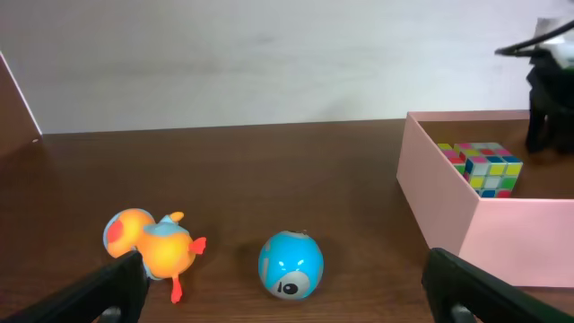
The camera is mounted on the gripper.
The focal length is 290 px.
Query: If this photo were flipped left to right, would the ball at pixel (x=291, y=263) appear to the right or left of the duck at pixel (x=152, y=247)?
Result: left
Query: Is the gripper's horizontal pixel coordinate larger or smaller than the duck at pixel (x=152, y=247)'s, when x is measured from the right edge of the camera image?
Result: smaller
